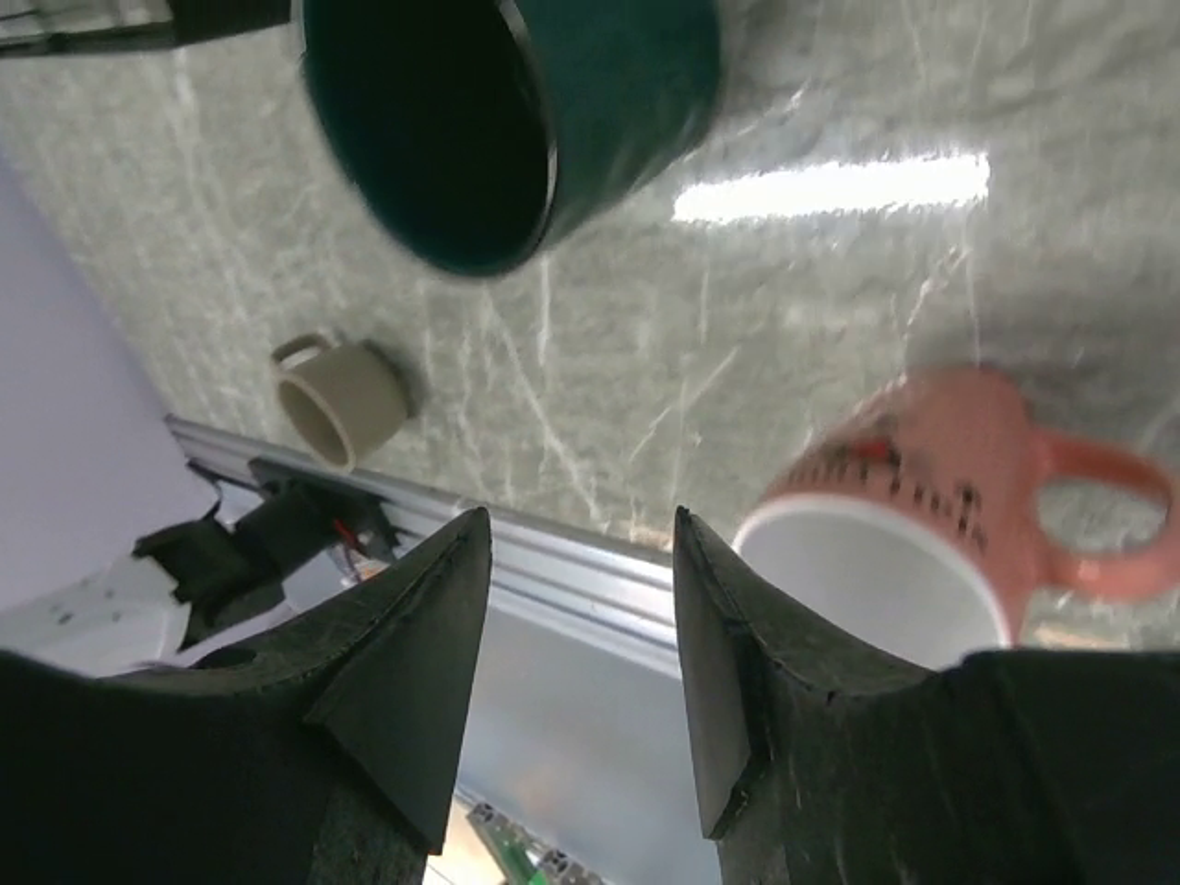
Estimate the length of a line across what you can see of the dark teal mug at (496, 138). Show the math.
Actual span ~ 11.0 cm
Endpoints: (327, 138), (701, 138)
Span in the image = 701 - 327 = 374 px
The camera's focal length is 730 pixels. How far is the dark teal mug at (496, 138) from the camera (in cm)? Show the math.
Distance from the camera = focal length * actual span / span in the image = 730 * 11.0 / 374 = 21.5 cm
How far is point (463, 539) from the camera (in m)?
0.12
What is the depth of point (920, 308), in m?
0.22
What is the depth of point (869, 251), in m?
0.22
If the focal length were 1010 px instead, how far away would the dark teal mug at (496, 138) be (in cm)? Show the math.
Distance from the camera = focal length * actual span / span in the image = 1010 * 11.0 / 374 = 29.7 cm
